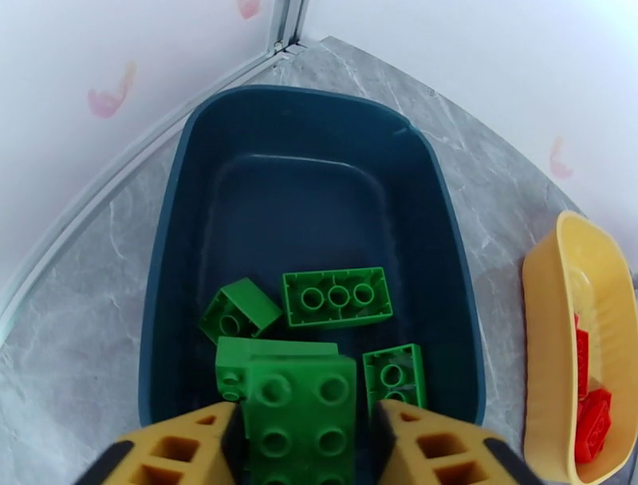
Please tell me whether the green brick near (295, 399) or the teal tub near (320, 120) is farther from the camera.
A. the teal tub
B. the green brick
A. the teal tub

Please tell me whether the point at (498, 128) or the point at (277, 242) is farther from the camera.
A. the point at (277, 242)
B. the point at (498, 128)
B. the point at (498, 128)

Please tell me whether the point at (143, 254) or the point at (129, 427) is farther from the camera.
A. the point at (143, 254)
B. the point at (129, 427)
A. the point at (143, 254)

What's the range from the camera to the point at (46, 224)?
A. 11.5 cm
B. 5.6 cm
C. 2.7 cm
D. 23.6 cm
D. 23.6 cm

the depth at the point at (29, 249)?
A. 12.6 cm
B. 22.4 cm
C. 7.1 cm
B. 22.4 cm

Depth reading at the point at (219, 183)?
A. 11.0 cm
B. 23.4 cm
B. 23.4 cm

